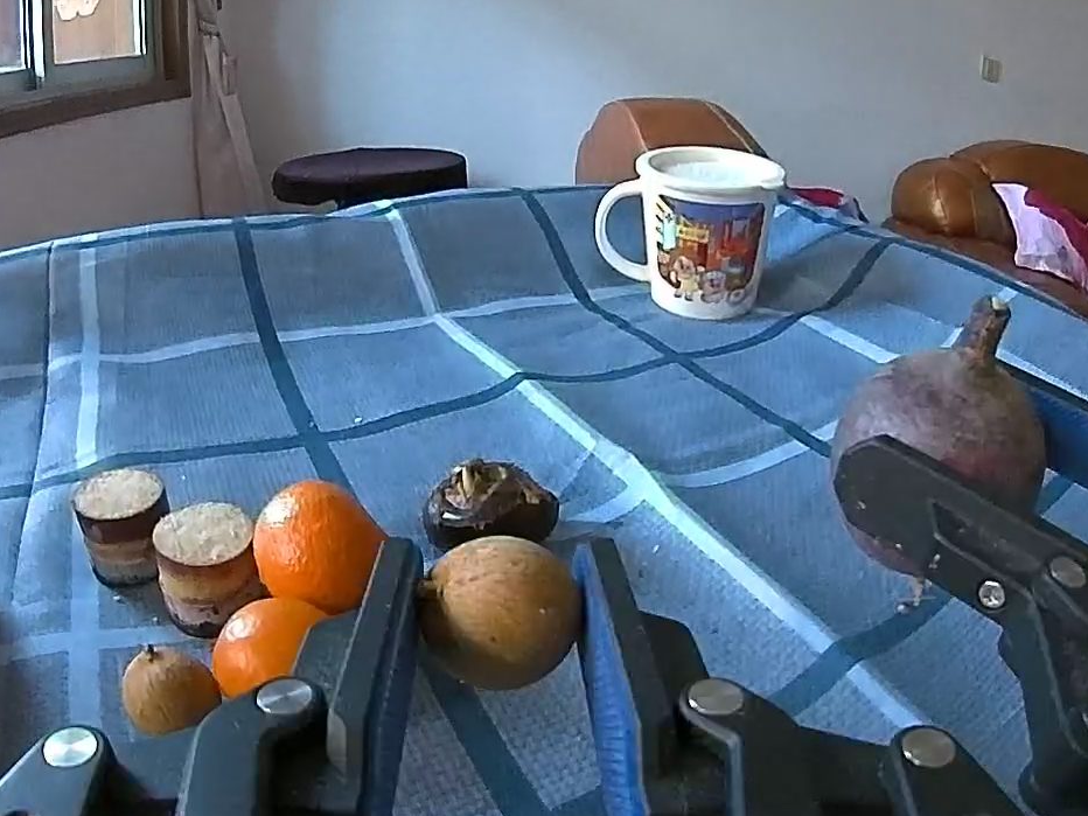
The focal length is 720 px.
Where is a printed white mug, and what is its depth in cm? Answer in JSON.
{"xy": [706, 203], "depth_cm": 41.2}
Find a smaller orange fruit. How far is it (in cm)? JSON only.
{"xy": [259, 647], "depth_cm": 16.3}
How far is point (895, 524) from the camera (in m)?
0.112
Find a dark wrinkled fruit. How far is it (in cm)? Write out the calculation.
Pixel: (486, 499)
Edges: (424, 507), (556, 497)
Size in the image = sqrt((556 - 424)^2 + (507 - 497)^2) = 132 px
True size ≈ 4.5 cm
Distance = focal length * true size / size in the image = 720 * 4.5 / 132 = 24.5 cm
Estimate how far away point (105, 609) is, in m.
0.206
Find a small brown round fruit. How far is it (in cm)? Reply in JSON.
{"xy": [499, 609], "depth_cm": 10.2}
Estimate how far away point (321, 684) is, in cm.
8.5
